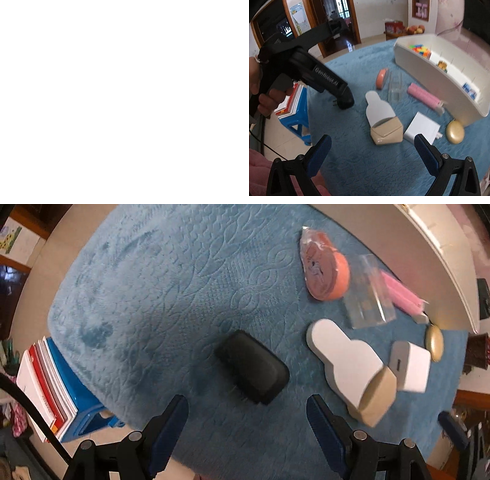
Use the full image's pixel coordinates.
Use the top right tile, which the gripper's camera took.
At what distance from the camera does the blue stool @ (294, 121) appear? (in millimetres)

557 millimetres

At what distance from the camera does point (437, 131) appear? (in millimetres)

147 millimetres

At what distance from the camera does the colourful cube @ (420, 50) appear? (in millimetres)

271 millimetres

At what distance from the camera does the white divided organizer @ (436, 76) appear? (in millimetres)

183 millimetres

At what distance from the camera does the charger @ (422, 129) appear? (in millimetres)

156 millimetres

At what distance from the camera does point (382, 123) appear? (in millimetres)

188 millimetres

